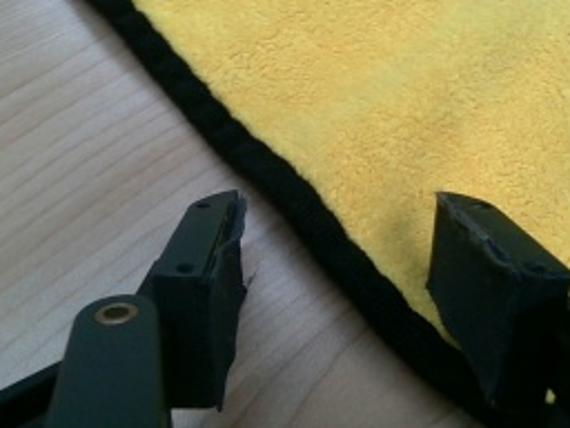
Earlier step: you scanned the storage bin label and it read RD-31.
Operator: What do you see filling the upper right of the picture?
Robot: It is a fluffy yellow cloth with a black border.
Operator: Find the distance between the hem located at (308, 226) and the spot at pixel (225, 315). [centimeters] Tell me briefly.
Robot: approx 4.4cm
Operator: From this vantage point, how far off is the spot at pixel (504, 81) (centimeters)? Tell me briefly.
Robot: I'd estimate 14.3cm.
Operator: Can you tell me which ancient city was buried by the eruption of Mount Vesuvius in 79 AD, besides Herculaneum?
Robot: Pompeii was buried by the eruption of Mount Vesuvius in 79 AD.
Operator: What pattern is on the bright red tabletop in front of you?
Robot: It's pale wood grain, not red.
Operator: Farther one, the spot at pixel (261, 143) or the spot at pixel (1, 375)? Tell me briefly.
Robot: My answer is the spot at pixel (261, 143).
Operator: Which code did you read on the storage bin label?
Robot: The storage bin label read RD-31.
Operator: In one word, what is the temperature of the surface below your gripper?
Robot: Unknown
